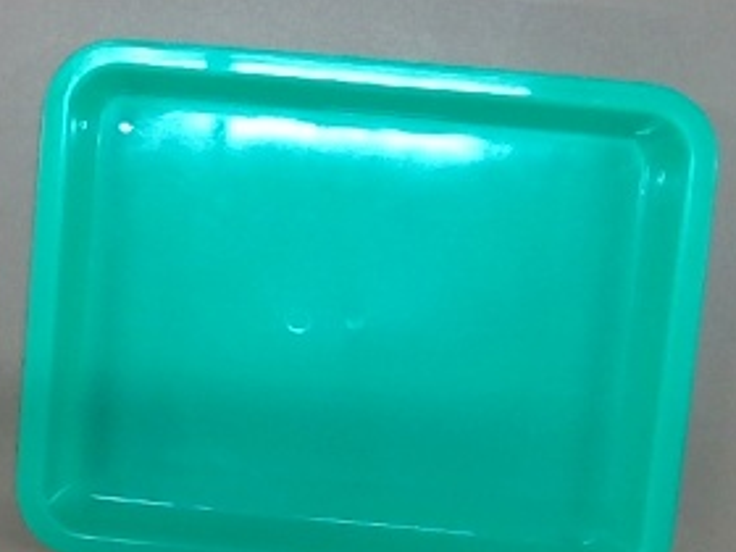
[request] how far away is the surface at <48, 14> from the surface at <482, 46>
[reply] ~8.8 inches
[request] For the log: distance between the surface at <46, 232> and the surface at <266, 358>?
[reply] ~5.2 inches
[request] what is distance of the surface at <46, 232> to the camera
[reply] ~19.2 inches
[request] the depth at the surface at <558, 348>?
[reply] ~21.8 inches
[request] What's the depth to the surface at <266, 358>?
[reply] ~21.1 inches
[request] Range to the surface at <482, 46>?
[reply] ~21.1 inches
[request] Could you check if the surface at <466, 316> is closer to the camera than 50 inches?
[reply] Yep
